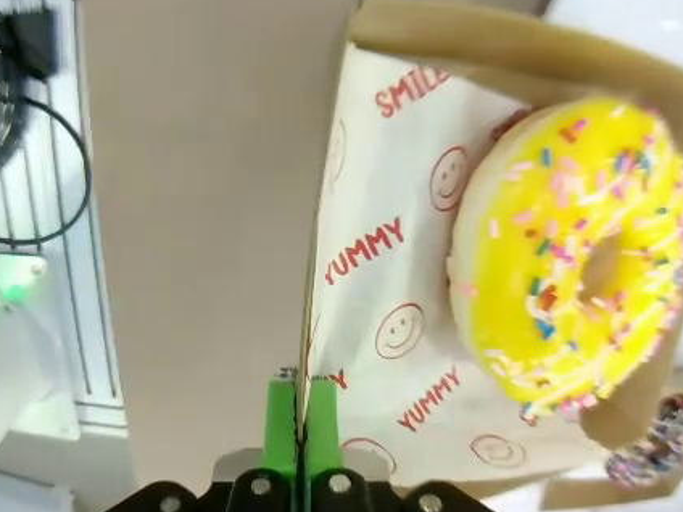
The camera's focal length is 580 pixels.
* **camera proximity the spot at pixel (658, 237) vs the spot at pixel (316, 20):** The spot at pixel (658, 237).
* **distance the yellow donut @ (572, 253) to the spot at pixel (316, 20):** 0.210 m.
* **further back: the yellow donut @ (572, 253) or the spot at pixel (264, 367):** The spot at pixel (264, 367).
* **further back: the spot at pixel (488, 274) or the spot at pixel (168, 229):** The spot at pixel (168, 229).
* **3D dist the spot at pixel (366, 142) to the spot at pixel (168, 229):** 0.231 m.
* **range to the spot at pixel (366, 142):** 0.148 m.
